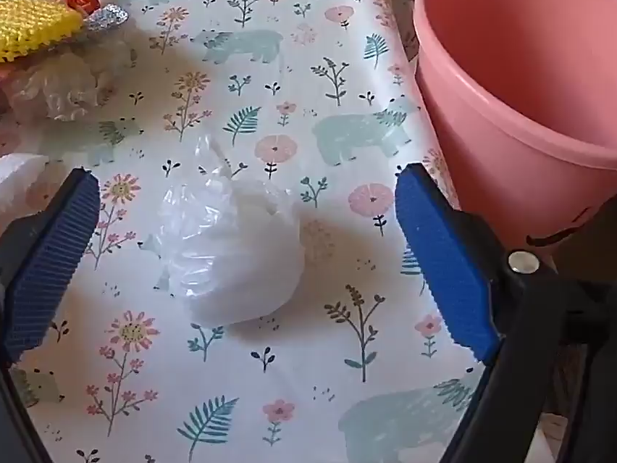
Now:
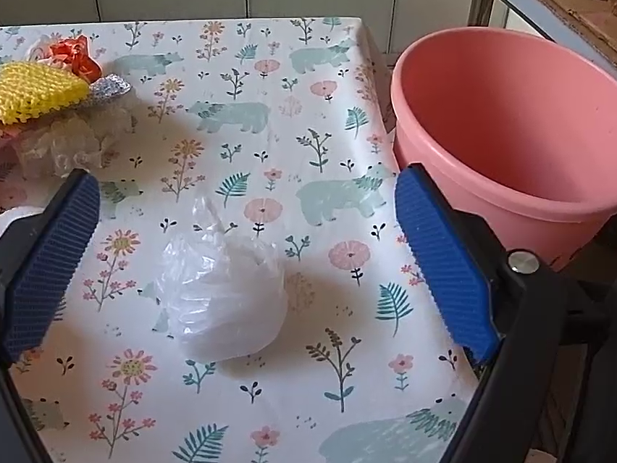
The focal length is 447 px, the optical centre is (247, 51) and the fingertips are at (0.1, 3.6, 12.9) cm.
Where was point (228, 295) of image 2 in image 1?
[235, 252]
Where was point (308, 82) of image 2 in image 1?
[322, 7]
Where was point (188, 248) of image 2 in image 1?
[190, 197]
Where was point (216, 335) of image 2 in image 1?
[223, 297]
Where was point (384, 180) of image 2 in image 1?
[407, 115]
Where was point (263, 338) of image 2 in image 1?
[275, 299]
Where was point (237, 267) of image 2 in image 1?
[246, 219]
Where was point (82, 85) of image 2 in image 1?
[75, 17]
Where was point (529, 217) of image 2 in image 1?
[560, 159]
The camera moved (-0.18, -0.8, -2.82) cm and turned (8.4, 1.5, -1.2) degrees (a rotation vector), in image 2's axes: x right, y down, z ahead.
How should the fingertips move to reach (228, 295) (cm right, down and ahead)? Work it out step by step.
Match in image 1: (235, 252)
Lens distortion: too large to triangulate
Depth by eye ≈ 16.4 cm
Right of the camera ≈ -0.8 cm
Down from the camera ≈ 10.0 cm
From the fingertips = (right, down, depth) - fingertips = (-0.8, 10.0, 16.4) - (0.1, 3.6, 12.9) = (-0.9, 6.4, 3.5) cm
Between the fingers? no
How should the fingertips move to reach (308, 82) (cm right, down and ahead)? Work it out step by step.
Match in image 1: (322, 7)
Lens distortion: small
Without the rotation = (322, 7) rotated by (-8.4, -1.5, 1.2) degrees = (310, 74)
Parallax in y = 74 - 82 = -8 px, too small to triangulate
Depth by eye ≈ 38.1 cm
Right of the camera = (x - centre x) × depth / focal length = (308 - 247) × 38.1 / 447 = 5.2 cm
Down from the camera = (y - centre y) × depth / focal length = (82 - 51) × 38.1 / 447 = 2.6 cm
From the fingertips = (right, down, depth) - fingertips = (5.2, 2.6, 38.1) - (0.1, 3.6, 12.9) = (5.1, -1.0, 25.2) cm
Between the fingers? no
